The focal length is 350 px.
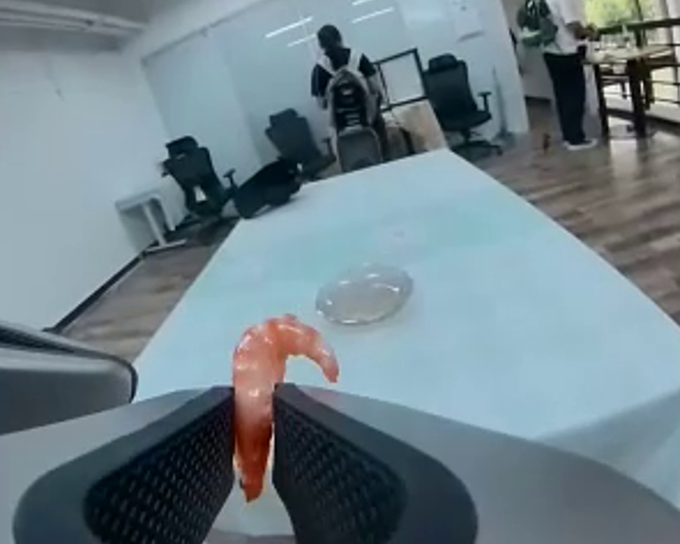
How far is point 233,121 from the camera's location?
3704mm

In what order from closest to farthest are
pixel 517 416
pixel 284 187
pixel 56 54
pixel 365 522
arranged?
pixel 365 522
pixel 517 416
pixel 284 187
pixel 56 54

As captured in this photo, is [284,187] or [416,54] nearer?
[284,187]

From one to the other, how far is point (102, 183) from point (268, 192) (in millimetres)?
2843

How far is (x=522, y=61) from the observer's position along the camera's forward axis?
3.701 metres

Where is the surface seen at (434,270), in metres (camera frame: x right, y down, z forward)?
(0.163, 0.000, 0.611)

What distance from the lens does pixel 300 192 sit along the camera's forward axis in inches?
51.04

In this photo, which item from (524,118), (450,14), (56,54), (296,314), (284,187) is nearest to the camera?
(296,314)

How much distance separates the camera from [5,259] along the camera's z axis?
1941 mm

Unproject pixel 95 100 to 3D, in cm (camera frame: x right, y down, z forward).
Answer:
(-261.5, -182.7, 287.0)

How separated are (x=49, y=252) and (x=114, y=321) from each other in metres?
0.896

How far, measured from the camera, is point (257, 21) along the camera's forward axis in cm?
318.1

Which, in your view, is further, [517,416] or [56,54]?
[56,54]

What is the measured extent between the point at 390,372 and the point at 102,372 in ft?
1.207

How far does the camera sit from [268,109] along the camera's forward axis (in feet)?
11.948

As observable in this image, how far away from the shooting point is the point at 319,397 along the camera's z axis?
0.339ft

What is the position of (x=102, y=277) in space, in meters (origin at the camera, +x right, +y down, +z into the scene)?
(-2.272, 0.125, 2.897)

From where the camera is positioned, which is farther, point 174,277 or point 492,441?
point 174,277

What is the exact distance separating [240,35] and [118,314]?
324.1 cm

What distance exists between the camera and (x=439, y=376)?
16.23 inches

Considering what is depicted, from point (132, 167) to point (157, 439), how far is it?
4.210 m

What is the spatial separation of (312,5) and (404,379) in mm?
4047

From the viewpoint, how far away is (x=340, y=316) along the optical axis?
0.554 meters
